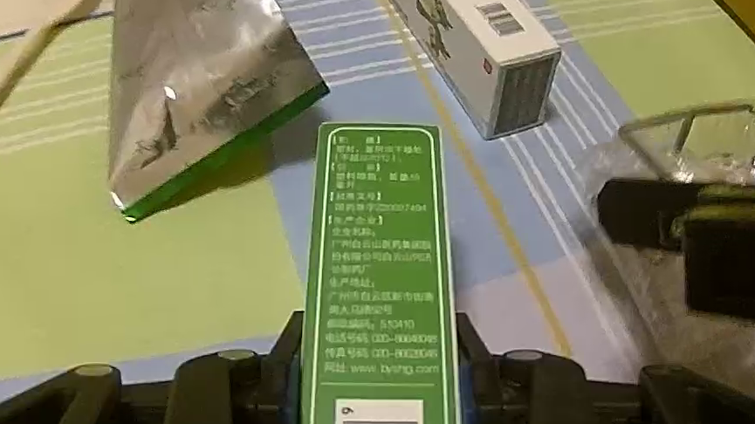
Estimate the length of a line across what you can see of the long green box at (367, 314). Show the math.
Real size ≈ 2.7 cm
Edges: (305, 314), (455, 314)
Size in pixels = 455 - 305 = 150 px
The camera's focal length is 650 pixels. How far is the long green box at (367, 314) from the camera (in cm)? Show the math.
Distance from the camera = focal length * real size / size in pixels = 650 * 2.7 / 150 = 11.7 cm
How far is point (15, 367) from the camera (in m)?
0.17
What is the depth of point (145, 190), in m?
0.20
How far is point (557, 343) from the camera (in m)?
0.19
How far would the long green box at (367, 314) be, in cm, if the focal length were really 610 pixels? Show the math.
Distance from the camera = focal length * real size / size in pixels = 610 * 2.7 / 150 = 11.0 cm
